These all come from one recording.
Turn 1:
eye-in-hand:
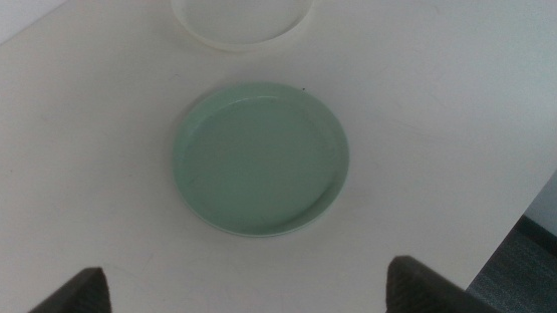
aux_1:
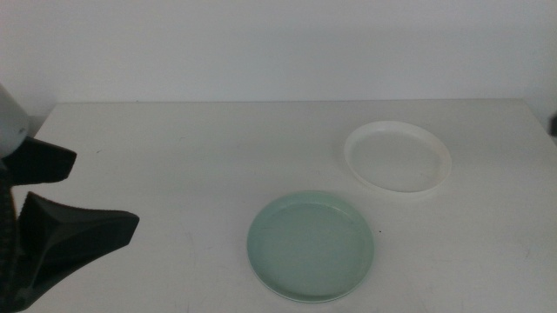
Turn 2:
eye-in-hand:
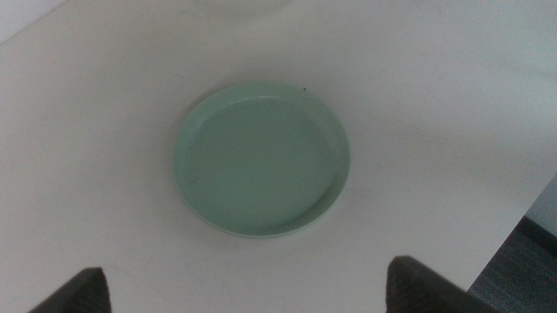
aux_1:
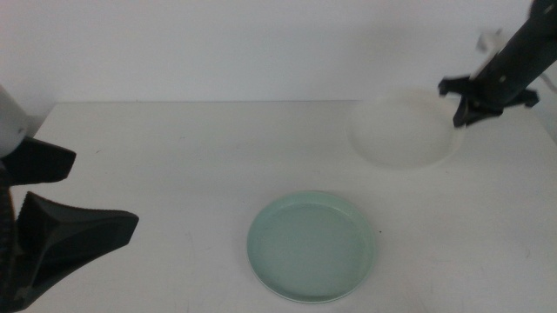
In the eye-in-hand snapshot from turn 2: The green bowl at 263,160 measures 19.2 centimeters across.
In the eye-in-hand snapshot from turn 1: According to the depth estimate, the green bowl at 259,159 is 50.5 centimeters from the camera.
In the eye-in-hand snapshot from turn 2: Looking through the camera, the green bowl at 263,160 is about 50.6 centimeters away.
